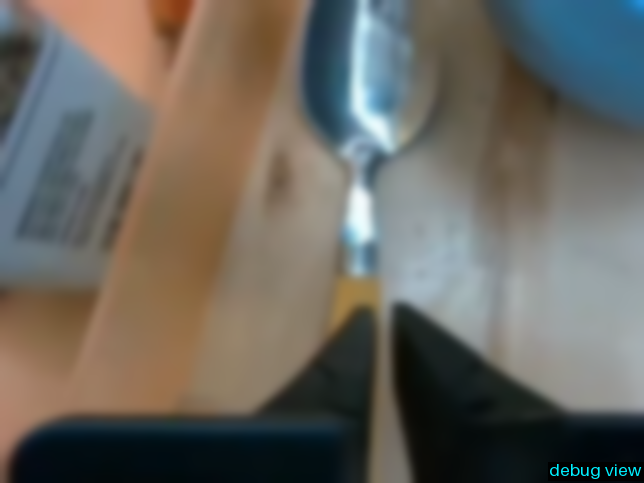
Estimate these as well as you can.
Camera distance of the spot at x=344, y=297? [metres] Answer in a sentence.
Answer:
Relative to the camera, the spot at x=344, y=297 sits at a depth of 0.125 meters.
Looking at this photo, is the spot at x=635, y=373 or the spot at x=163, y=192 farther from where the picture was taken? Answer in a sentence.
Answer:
Comparing the spot at x=635, y=373 with the spot at x=163, y=192, the object at greater depth is the spot at x=635, y=373.
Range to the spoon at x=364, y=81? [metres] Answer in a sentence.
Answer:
The camera sees the spoon at x=364, y=81 at a depth of 0.130 meters.
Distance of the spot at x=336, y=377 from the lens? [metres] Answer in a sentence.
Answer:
The spot at x=336, y=377 lies at roughly 0.068 meters from the camera.
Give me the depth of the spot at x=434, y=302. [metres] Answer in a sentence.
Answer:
Relative to the camera, the spot at x=434, y=302 sits at a depth of 0.128 meters.
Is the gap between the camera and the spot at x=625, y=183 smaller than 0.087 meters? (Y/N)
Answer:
N
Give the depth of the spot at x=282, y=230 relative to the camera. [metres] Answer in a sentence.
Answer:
The range from the camera to the spot at x=282, y=230 is 0.133 meters.
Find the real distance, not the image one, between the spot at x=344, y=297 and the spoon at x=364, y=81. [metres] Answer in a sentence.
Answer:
The vector from the spot at x=344, y=297 to the spoon at x=364, y=81 has a length of 0.065 meters.
